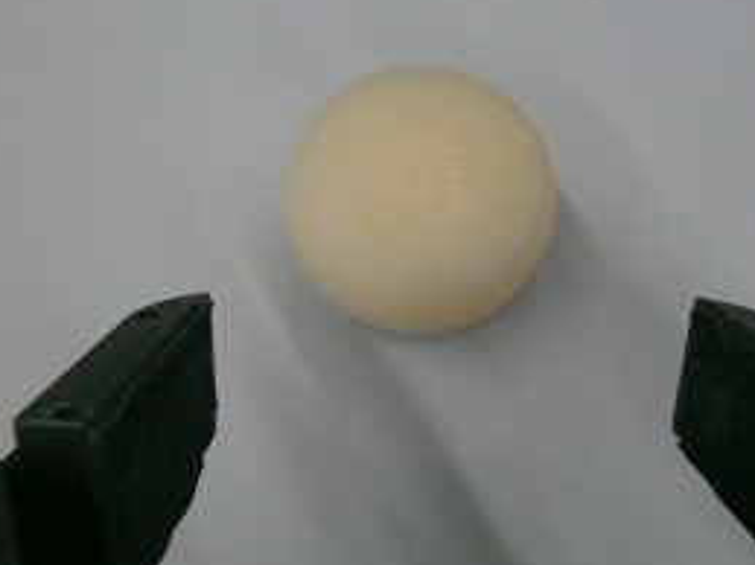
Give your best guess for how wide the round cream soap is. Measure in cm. 6.7 centimeters
